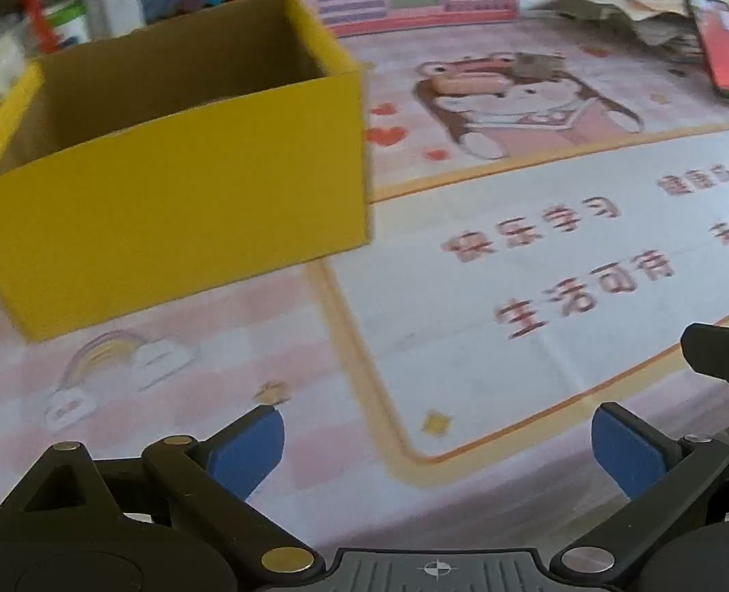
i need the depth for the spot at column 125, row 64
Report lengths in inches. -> About 14.6 in from the camera.
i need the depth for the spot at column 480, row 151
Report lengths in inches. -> About 15.6 in from the camera.
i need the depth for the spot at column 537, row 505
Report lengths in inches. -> About 8.2 in from the camera.
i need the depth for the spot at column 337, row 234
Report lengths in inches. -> About 12.2 in from the camera.
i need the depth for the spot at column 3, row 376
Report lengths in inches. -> About 10.6 in from the camera.
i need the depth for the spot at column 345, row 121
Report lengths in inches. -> About 10.1 in from the camera.
